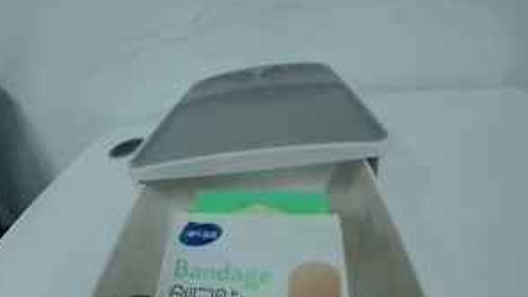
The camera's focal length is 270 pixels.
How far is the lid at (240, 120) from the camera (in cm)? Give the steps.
Actual span ≈ 19.4 cm
Edges: (156, 130), (364, 106)
Apparent span = √((364 - 156)² + (130 - 106)²) = 209 px
Depth = focal length · actual span / apparent span = 270 · 19.4 / 209 = 25.1 cm
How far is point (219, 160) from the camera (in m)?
0.185
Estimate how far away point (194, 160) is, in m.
0.187
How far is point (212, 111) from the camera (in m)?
0.269
